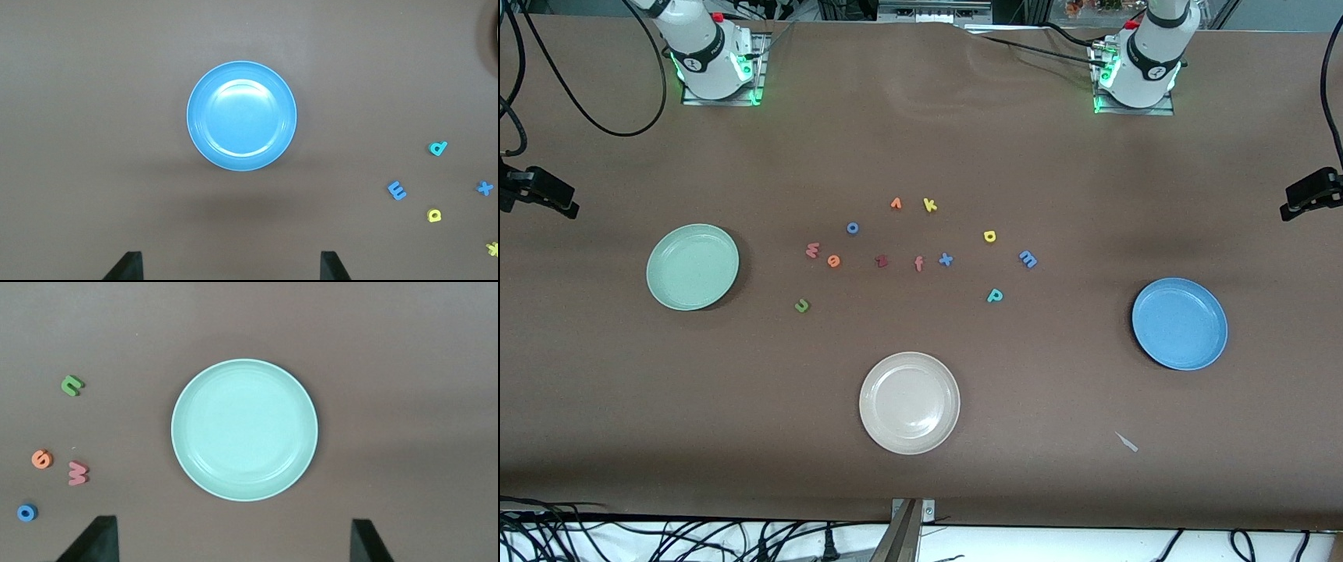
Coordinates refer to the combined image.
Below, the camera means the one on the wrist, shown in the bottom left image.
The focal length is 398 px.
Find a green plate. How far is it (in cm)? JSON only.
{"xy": [243, 430], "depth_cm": 55.8}
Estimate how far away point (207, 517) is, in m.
0.583
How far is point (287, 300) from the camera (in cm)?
53.7
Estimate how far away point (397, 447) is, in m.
0.563
